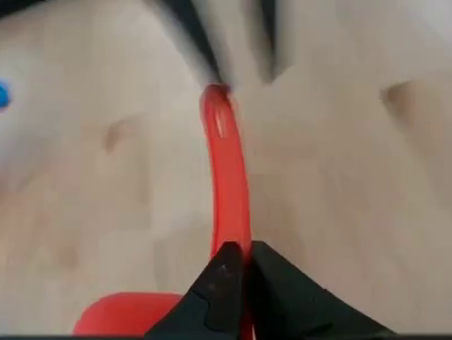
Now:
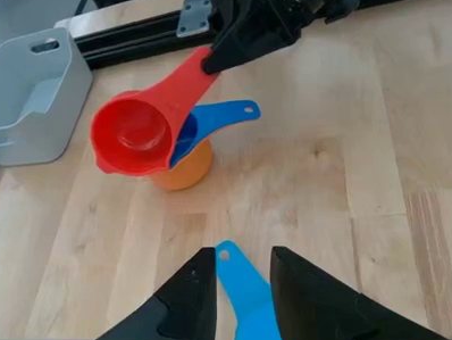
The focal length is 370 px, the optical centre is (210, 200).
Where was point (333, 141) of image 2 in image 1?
[133, 123]
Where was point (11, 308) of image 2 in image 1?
out of view
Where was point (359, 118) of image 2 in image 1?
[167, 84]
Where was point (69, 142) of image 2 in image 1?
out of view
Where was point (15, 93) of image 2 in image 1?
out of view
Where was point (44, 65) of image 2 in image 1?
out of view
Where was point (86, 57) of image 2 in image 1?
out of view
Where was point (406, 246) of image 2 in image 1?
hidden
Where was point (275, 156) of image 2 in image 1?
[53, 161]
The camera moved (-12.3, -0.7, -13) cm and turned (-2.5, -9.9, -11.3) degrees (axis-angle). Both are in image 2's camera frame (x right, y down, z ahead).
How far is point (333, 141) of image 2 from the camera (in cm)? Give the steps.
In image 1: (133, 123)
Lens distortion: small
Corrected for the turn = (133, 123) rotated by (2.5, 9.9, 11.3) degrees = (215, 100)
Parallax in x = 215 - 333 = -118 px
Pixels from centre = 215 - 210 = 5 px
Depth = (focal length * move right - pixels from centre * move ahead) / parallax = (370 * (-12.3) - 5 * (-13)) / (-118) = (-4551 - (-65)) / (-118) = -4486 / (-118) = 38.0 cm
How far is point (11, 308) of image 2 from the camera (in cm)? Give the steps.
In image 1: out of view, so can't triangulate
Depth by eye ≈ 40.2 cm
